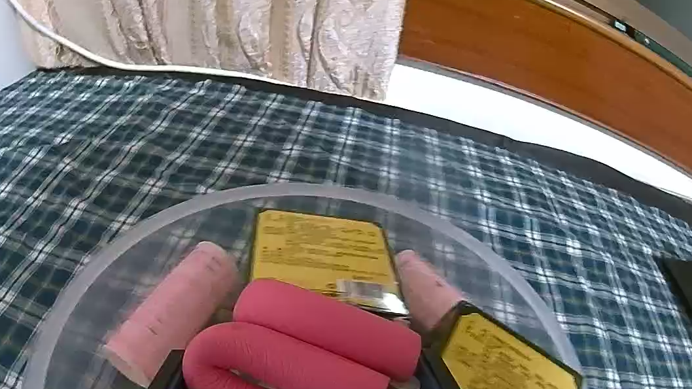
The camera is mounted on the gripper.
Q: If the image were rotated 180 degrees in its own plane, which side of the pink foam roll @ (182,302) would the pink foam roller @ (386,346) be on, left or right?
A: left
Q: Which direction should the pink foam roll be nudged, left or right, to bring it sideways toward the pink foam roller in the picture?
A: right
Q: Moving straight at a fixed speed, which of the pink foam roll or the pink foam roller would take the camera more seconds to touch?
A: the pink foam roll
